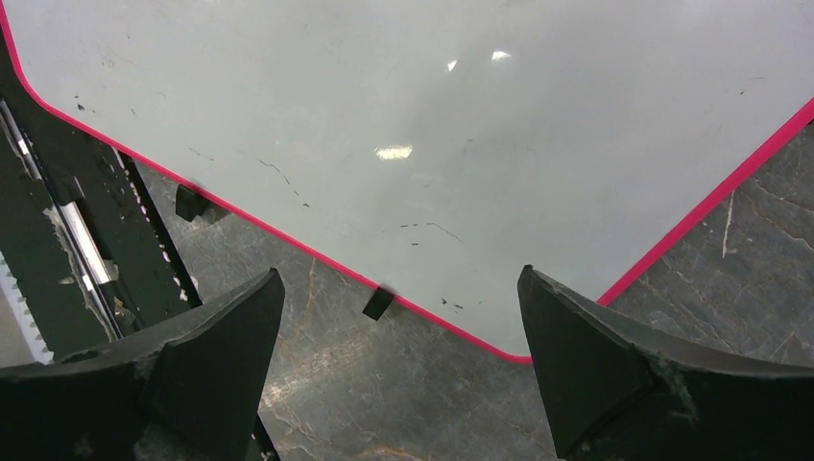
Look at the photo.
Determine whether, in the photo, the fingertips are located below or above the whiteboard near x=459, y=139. In the photo, the fingertips are below the whiteboard near x=459, y=139.
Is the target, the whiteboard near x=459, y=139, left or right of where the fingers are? The whiteboard near x=459, y=139? right.
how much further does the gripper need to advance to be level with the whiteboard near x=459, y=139 8.6 cm from the fingertips.
